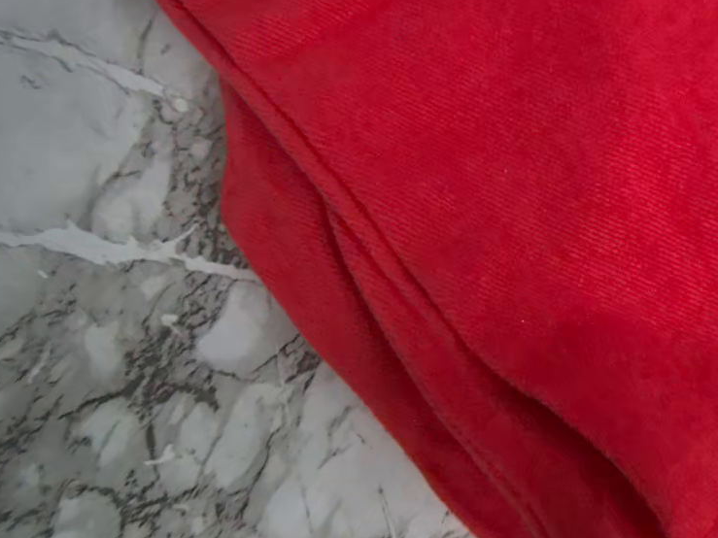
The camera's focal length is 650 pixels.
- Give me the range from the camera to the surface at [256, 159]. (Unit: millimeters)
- 178mm
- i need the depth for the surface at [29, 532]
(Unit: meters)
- 0.232m
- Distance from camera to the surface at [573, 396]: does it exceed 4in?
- yes
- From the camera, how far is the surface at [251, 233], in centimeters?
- 18.3cm
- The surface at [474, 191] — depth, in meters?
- 0.164m
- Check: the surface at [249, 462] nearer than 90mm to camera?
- no
